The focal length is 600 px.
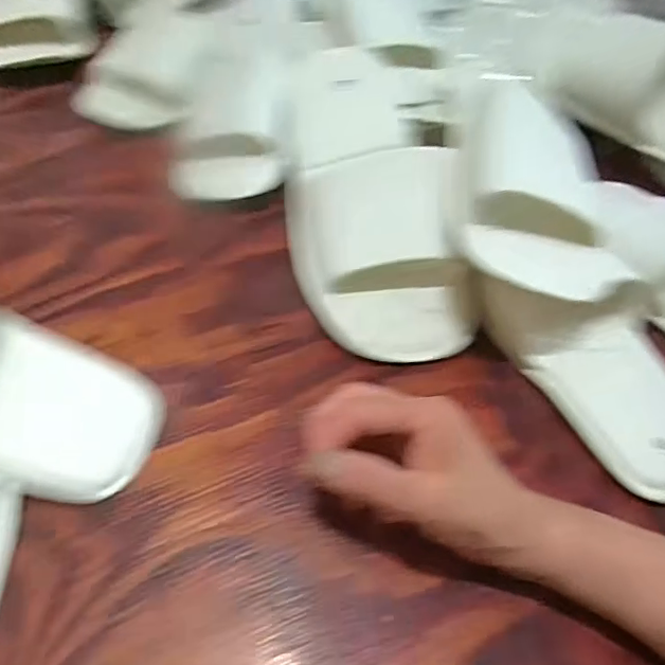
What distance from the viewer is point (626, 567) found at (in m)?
0.283

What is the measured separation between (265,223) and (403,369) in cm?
15.9

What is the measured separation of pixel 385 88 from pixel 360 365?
23.4 cm

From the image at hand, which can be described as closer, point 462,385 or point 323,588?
point 323,588

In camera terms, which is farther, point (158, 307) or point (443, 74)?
point (443, 74)

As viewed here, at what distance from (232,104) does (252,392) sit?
0.874 feet

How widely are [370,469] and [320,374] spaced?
0.396ft

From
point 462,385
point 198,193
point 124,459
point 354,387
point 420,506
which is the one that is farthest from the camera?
point 198,193

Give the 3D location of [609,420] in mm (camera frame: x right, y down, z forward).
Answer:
(172, 55, 373)

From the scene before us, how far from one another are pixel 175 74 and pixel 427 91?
0.232 m

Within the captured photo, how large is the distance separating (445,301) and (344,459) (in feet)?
0.520

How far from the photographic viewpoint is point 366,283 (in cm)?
41.6

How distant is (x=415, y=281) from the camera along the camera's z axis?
414 mm

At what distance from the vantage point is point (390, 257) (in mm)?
417

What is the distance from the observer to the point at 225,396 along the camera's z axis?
1.281ft

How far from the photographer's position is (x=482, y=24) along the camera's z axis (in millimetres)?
563

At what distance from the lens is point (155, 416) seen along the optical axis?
1.212ft

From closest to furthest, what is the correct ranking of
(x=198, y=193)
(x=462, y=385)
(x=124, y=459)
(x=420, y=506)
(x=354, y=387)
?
1. (x=420, y=506)
2. (x=354, y=387)
3. (x=124, y=459)
4. (x=462, y=385)
5. (x=198, y=193)

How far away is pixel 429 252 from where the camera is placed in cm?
41.4

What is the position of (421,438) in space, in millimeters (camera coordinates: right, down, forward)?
(44, 52, 293)

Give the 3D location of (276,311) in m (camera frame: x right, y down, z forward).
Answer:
(-0.039, -0.015, 0.423)

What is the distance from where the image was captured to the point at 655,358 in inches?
15.67
